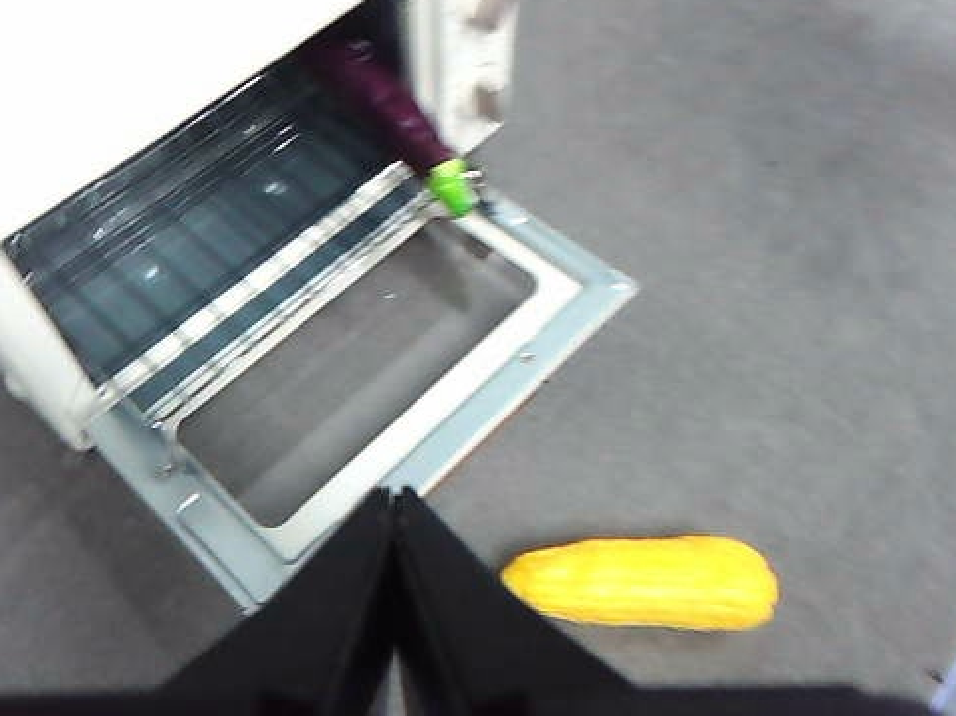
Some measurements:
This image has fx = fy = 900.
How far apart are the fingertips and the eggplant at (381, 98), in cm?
roughly 43.1 centimetres
